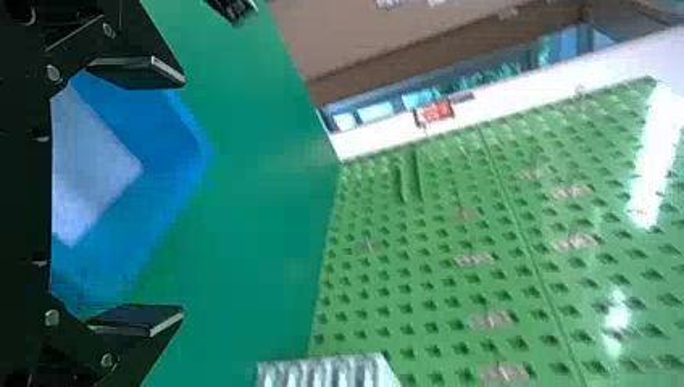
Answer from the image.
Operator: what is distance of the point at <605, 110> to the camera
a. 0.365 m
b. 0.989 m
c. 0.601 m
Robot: b
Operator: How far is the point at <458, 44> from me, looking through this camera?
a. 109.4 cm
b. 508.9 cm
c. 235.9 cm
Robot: c
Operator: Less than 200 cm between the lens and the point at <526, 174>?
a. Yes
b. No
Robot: a
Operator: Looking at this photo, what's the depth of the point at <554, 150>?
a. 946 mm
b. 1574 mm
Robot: a
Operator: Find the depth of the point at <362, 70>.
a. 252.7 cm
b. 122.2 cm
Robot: a
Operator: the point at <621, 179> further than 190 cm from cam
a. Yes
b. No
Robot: b
